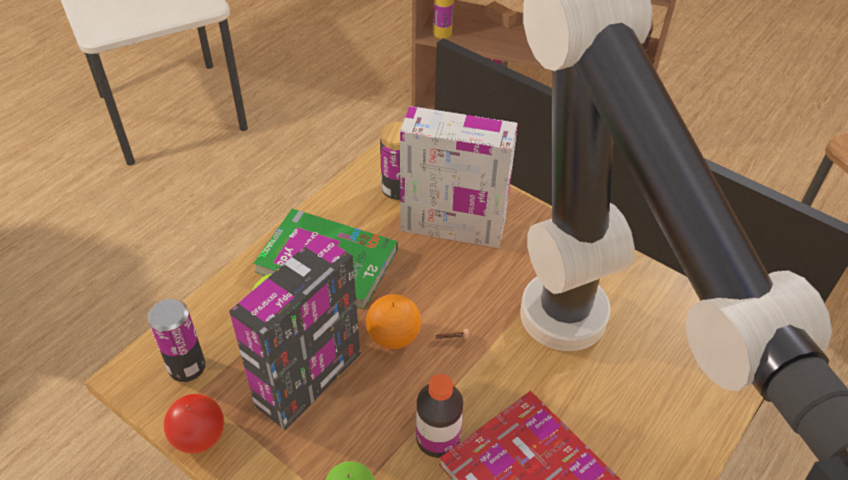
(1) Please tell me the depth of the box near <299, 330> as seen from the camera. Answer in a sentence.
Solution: Seen from the camera, the box near <299, 330> lies at a depth of 1025 mm.
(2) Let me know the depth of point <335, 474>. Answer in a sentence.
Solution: The camera sees point <335, 474> at a depth of 1028 mm.
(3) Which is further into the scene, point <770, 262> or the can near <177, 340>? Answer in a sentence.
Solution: As for point <770, 262> and the can near <177, 340>, the farther away is point <770, 262>.
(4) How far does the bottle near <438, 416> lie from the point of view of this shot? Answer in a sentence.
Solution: The bottle near <438, 416> appears at a camera distance of 1033 mm.
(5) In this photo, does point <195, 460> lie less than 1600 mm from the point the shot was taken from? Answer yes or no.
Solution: Yes
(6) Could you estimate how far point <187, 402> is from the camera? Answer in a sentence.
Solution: In this image, the depth of point <187, 402> is roughly 1076 mm.
